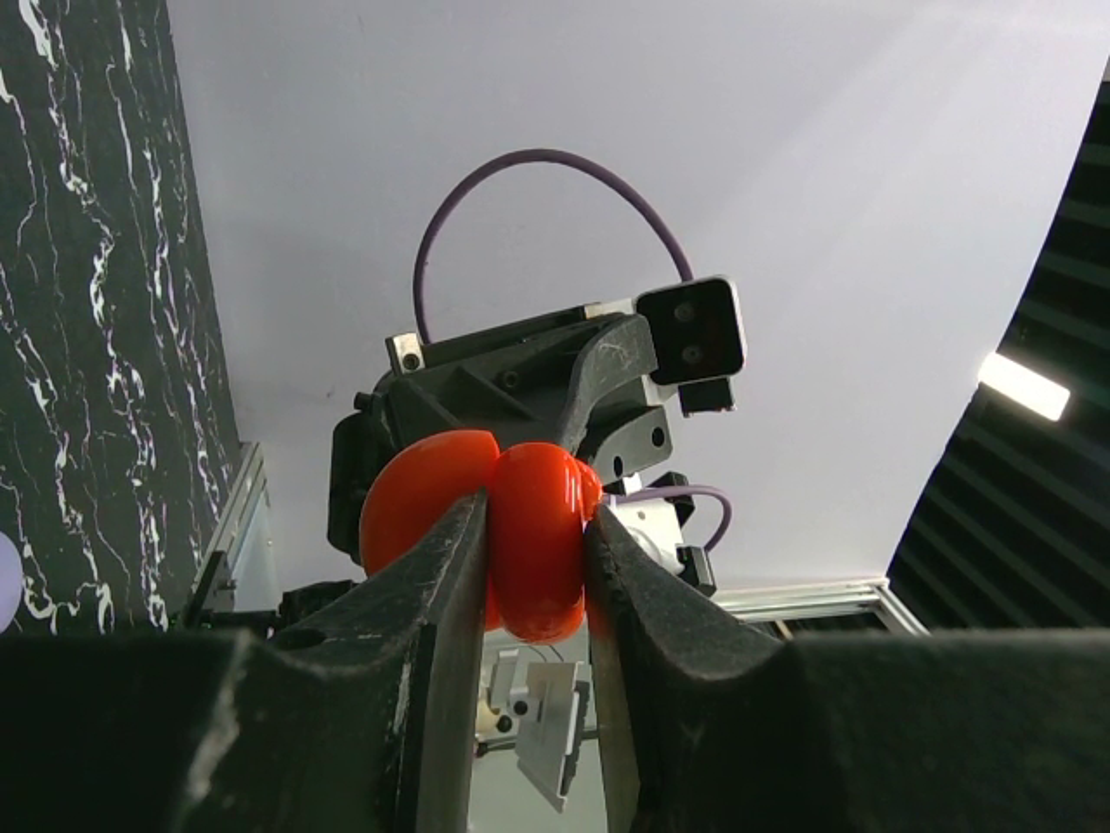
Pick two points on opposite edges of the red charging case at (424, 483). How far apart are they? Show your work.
Physical span ~ 3.7 cm
Edge pixels: (359, 539), (486, 432)
Span in pixels = sqrt((486 - 359)**2 + (539 - 432)**2) = 166 px
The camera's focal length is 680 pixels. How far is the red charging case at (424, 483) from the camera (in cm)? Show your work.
Distance = focal length * physical span / span in pixels = 680 * 3.7 / 166 = 15.2 cm
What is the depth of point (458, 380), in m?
0.23
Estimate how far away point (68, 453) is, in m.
0.38
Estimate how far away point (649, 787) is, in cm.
6.4
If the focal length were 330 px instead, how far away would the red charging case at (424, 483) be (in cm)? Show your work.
Distance = focal length * physical span / span in pixels = 330 * 3.7 / 166 = 7.4 cm
